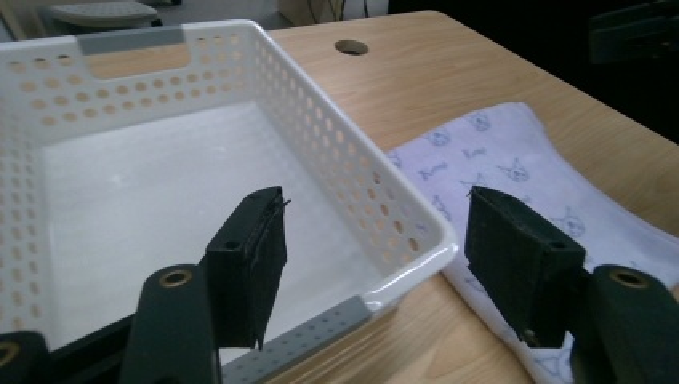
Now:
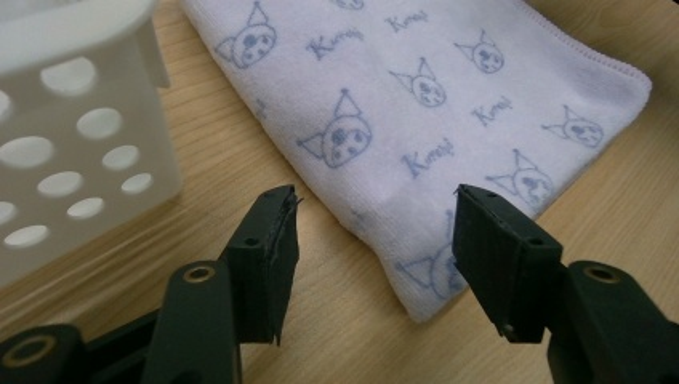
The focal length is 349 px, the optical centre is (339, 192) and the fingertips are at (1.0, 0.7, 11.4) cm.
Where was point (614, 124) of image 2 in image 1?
[671, 277]
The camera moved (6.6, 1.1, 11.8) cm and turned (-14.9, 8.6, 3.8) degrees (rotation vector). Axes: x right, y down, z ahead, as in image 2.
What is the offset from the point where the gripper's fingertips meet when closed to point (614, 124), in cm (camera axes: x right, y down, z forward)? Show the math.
In image 1: (671, 277)
Lens distortion: small, but the shift is too small to rely on once the turn is undone
Depth ~ 17.0 cm
Right of the camera = (x - centre x) * depth / focal length = (614 - 339) * 17.0 / 349 = 13.4 cm
Down from the camera = (y - centre y) * depth / focal length = (124 - 192) * 17.0 / 349 = -3.3 cm
From the fingertips = (right, down, depth) - fingertips = (13.4, -3.3, 17.0) - (1.0, 0.7, 11.4) = (12.4, -4.0, 5.6) cm
Is that point where the fingertips would close? no
